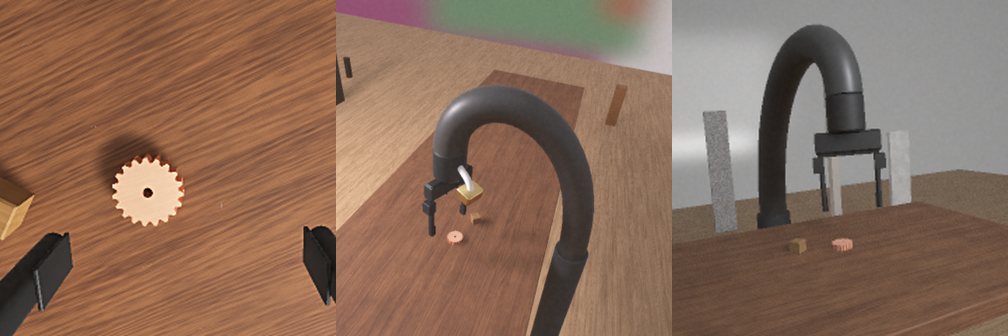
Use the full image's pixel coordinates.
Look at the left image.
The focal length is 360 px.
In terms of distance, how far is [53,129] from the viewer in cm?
22.2

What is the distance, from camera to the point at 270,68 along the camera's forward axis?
20.1 centimetres

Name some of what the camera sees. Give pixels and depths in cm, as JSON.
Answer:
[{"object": "gear", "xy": [145, 199], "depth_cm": 21.6}]

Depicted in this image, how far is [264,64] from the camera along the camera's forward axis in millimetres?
200

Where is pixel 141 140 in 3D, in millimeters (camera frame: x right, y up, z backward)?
(-15, 17, -219)

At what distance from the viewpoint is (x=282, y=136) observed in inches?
8.27

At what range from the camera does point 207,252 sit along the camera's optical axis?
0.769 feet

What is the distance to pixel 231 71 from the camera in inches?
8.00

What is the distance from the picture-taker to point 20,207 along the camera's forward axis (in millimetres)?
220

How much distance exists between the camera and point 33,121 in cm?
22.2

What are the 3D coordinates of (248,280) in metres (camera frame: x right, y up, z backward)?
(0.055, -0.075, -0.237)
